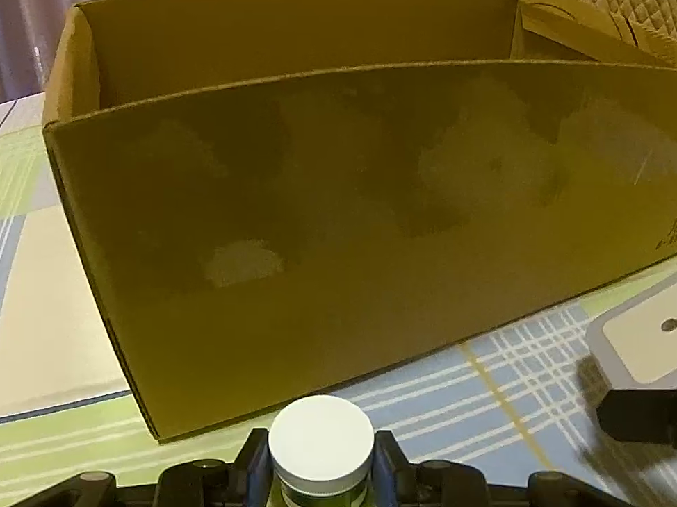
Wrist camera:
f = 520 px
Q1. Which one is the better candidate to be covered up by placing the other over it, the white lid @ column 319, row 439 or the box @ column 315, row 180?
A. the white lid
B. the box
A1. A.

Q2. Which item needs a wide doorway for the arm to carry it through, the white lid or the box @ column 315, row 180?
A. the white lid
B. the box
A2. B.

